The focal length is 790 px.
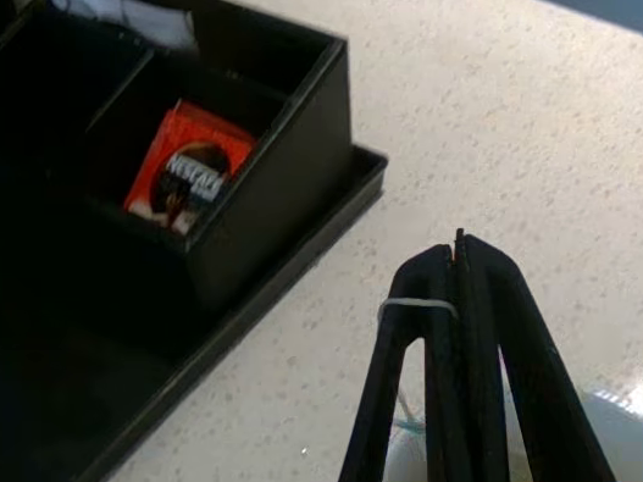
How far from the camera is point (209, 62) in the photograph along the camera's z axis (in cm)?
38.6

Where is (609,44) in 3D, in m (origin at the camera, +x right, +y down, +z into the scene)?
(0.187, -0.127, 0.504)

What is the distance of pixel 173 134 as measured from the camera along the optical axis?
1.245 feet

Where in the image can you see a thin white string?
[414,305]

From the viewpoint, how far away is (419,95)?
0.476m

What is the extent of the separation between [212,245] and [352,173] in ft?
0.377

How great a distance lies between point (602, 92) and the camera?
0.470m

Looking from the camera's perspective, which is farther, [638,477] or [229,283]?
[229,283]

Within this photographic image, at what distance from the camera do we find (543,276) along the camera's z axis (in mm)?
374

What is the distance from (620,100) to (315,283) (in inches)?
8.91

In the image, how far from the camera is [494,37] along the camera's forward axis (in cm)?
51.5

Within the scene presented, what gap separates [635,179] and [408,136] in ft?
0.420

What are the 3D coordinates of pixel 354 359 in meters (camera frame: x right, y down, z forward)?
(0.015, 0.053, 0.348)

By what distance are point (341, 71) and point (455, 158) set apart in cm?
10.7

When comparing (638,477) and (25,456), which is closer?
(638,477)

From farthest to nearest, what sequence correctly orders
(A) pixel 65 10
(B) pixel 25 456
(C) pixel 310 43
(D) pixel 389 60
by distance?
(D) pixel 389 60, (A) pixel 65 10, (C) pixel 310 43, (B) pixel 25 456

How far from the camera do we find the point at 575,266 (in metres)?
0.377

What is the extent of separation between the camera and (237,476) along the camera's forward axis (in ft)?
1.023
